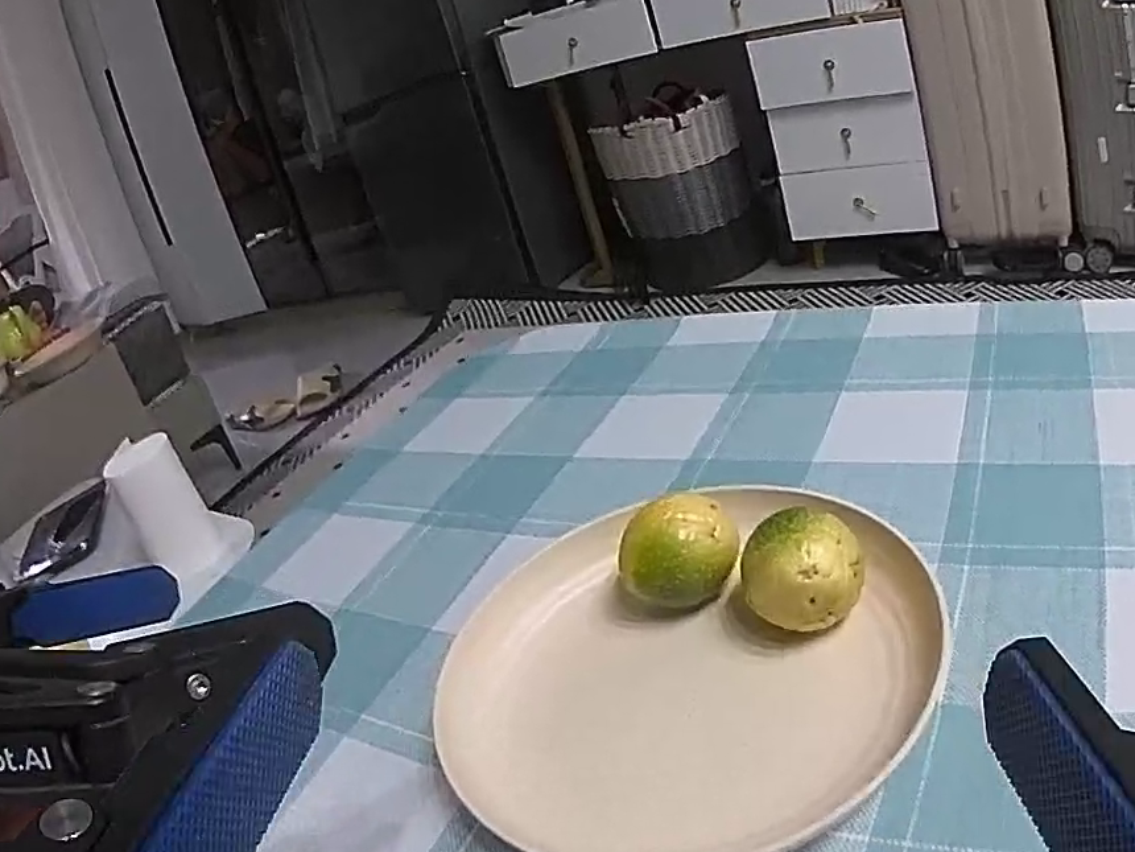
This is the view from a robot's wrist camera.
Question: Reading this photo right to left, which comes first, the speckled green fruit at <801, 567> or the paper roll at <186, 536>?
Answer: the speckled green fruit

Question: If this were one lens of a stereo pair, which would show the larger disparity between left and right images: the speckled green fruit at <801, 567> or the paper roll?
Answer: the speckled green fruit

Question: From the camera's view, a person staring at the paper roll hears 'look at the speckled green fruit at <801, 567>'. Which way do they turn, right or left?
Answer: right

